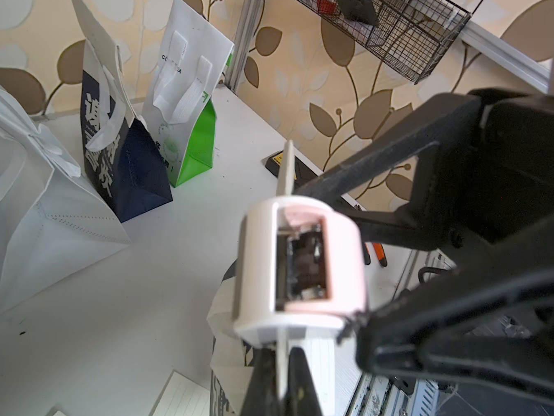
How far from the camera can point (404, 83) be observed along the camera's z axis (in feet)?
2.105

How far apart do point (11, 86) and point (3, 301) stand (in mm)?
365

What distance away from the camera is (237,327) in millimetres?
87

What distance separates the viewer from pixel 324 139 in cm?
81.6

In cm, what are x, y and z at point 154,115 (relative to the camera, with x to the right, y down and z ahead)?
(-21.4, -15.3, 49.0)

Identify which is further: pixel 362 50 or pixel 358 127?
pixel 358 127

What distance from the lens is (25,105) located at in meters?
0.513

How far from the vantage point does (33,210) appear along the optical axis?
0.872ft

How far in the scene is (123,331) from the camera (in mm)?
359

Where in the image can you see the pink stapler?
(300, 267)

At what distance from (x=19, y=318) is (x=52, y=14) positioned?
44.7 centimetres

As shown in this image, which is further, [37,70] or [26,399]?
[37,70]

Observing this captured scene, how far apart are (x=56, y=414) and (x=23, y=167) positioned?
237 millimetres

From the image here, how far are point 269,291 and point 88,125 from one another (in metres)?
0.446

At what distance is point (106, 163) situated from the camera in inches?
15.53

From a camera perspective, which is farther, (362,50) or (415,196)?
(362,50)

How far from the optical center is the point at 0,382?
0.960 ft

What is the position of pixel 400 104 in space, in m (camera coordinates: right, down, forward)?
(0.300, -0.235, 0.665)
